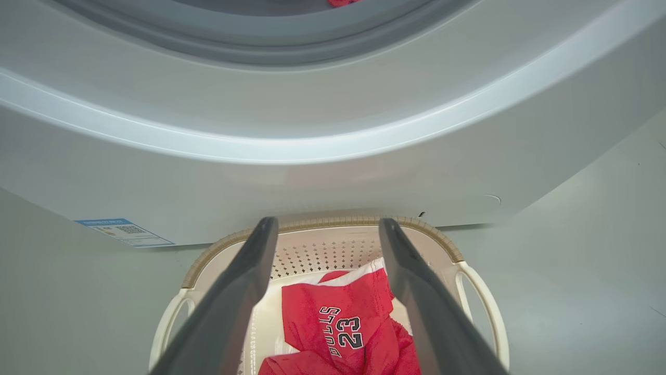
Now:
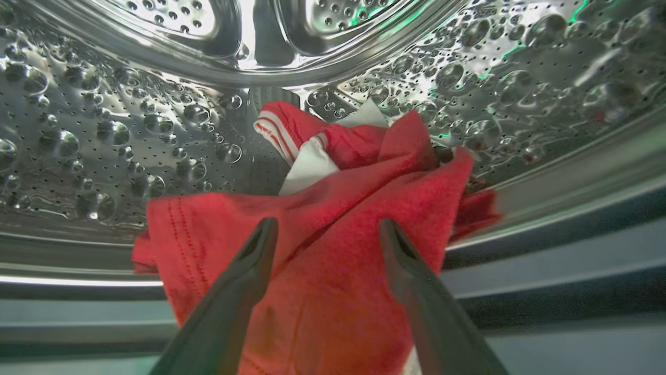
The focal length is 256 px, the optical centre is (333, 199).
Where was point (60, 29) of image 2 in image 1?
out of view
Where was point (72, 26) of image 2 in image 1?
out of view
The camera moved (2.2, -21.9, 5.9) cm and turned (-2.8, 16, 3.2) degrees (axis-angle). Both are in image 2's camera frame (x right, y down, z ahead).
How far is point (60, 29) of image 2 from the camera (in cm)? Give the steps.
Same point in image 1: out of view, so can't triangulate
Estimated depth ≈ 22.9 cm
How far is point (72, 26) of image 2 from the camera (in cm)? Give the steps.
Same point in image 1: out of view, so can't triangulate
Estimated depth ≈ 23.3 cm
